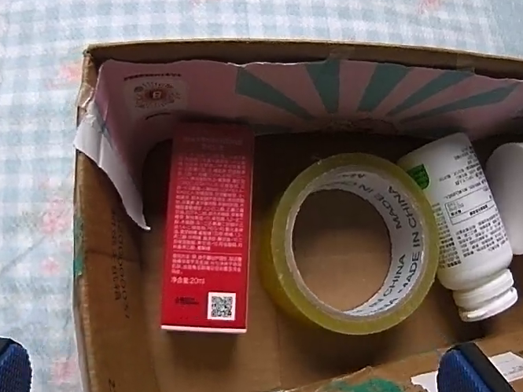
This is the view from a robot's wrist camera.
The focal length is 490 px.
[request] A person stands in front of the camera, facing it. Which of their hands, right or left, is farther from the white pill bottle located at (465, 221)?
[reply] right
[request] Cutting the print down the middle and keeping only the left piece, would you still have most of the white pill bottle located at (465, 221)?
[reply] no
